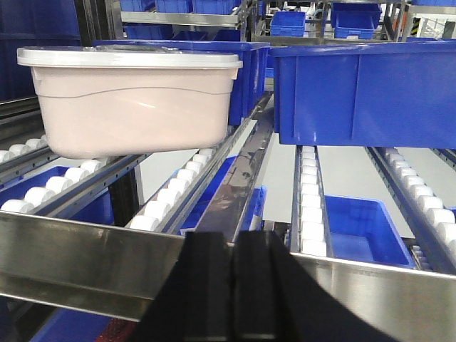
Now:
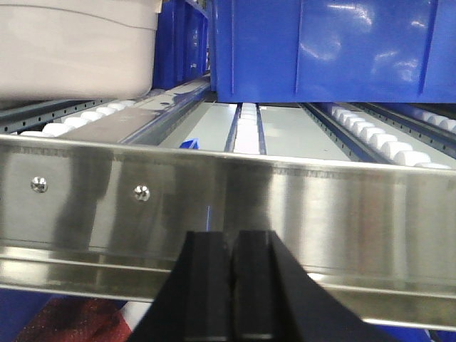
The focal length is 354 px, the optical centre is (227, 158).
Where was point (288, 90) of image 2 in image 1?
[345, 135]
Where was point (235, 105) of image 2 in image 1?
[296, 145]
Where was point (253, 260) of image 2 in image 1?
on the gripper
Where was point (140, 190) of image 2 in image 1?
hidden
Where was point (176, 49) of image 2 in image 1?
[243, 91]
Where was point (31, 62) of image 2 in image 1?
[140, 130]
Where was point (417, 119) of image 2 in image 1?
out of view
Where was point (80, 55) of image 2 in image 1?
[174, 120]
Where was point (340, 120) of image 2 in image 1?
[392, 167]
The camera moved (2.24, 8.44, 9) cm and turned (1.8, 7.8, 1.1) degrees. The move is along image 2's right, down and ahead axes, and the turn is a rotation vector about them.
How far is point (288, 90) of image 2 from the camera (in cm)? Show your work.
Same point in image 1: (345, 135)
Lens distortion: small
Without the rotation = (345, 135) rotated by (-1.8, -7.8, -1.1) degrees = (293, 145)
Shift in y = 145 - 90 = 55 px
Pixels from centre = 145 - 158 = -13 px
Depth = (focal length * move down - pixels from centre * move ahead) / shift = (354 * 8.44 - (-13) * 9) / 55 = (2987.76 - (-117)) / 55 = 3104.76 / 55 = 56.5 cm
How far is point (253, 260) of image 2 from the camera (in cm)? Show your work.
Same point in image 1: it moves with the camera, so can't triangulate
Estimated depth ~ 9.6 cm
